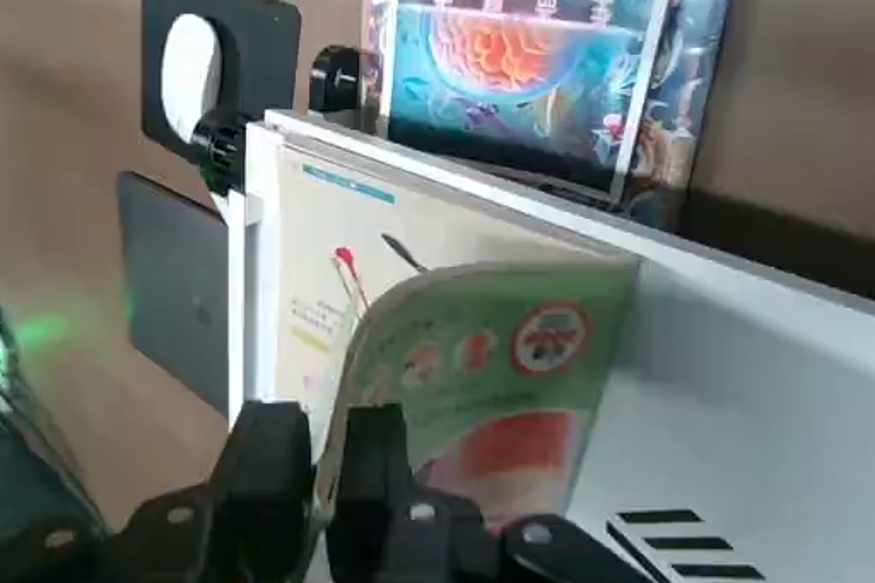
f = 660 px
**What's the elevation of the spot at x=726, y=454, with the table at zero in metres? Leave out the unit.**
0.115

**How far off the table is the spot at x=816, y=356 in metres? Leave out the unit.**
0.117

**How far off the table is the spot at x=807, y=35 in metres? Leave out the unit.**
0.000

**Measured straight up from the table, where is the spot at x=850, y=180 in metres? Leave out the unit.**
0.000

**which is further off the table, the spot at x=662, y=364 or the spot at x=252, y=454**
spot at x=252, y=454

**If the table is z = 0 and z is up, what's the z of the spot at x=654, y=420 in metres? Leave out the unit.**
0.115

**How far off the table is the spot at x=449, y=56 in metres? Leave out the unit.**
0.033

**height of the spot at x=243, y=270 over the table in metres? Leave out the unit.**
0.128

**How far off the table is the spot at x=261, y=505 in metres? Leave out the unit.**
0.286

